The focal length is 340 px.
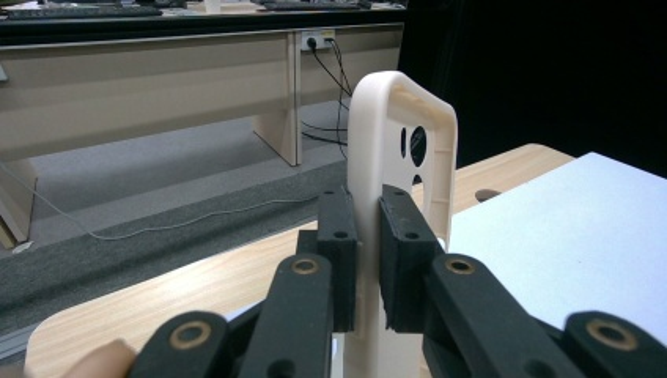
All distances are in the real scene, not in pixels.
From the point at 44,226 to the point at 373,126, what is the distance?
1.680m

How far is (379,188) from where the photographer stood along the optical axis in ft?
0.337

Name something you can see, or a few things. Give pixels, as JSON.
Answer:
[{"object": "case", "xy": [394, 142]}]

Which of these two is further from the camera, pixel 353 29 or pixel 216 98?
pixel 353 29

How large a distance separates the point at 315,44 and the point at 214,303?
134.7cm

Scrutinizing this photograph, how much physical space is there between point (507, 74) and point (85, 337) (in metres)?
1.302

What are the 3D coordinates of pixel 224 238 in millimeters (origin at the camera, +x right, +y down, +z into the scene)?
(-420, 191, 1316)

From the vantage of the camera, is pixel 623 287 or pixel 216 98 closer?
pixel 623 287

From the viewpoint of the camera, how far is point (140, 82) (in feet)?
3.892

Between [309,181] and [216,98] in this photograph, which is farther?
[309,181]

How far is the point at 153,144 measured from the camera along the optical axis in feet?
6.217

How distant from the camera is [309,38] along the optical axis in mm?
1434

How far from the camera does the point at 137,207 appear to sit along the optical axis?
1443 mm

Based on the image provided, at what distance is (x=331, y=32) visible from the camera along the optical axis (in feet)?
4.827

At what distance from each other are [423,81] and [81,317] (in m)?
1.342

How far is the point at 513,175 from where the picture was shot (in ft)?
1.812

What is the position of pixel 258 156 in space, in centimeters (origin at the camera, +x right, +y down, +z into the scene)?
(-40.0, -17.5, 184.3)

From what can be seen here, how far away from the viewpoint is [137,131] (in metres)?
1.262
